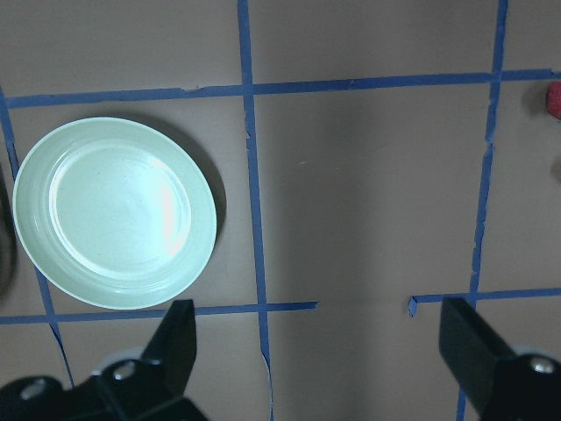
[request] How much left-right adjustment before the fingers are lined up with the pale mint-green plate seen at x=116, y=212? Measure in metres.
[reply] Left 0.193 metres.
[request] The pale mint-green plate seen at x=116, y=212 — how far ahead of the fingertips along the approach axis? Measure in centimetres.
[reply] 25.9 centimetres.
